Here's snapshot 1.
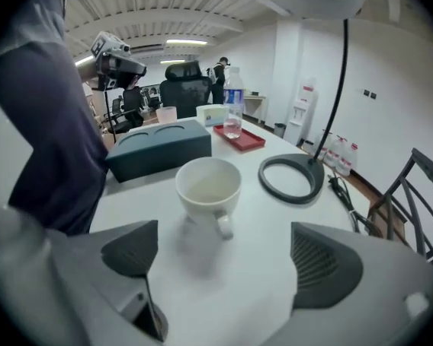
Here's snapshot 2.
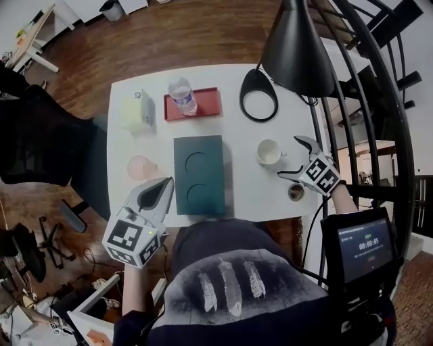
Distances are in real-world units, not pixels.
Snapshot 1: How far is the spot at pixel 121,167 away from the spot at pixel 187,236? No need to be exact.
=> About 21 cm
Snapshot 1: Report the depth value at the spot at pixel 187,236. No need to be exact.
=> About 16 cm
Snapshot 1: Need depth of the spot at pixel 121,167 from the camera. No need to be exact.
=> About 22 cm
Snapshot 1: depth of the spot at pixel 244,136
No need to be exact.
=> About 41 cm
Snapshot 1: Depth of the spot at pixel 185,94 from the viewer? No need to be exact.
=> About 89 cm
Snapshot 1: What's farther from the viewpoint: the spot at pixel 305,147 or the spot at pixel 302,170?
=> The spot at pixel 305,147
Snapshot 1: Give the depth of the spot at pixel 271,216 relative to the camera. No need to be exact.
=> About 17 cm
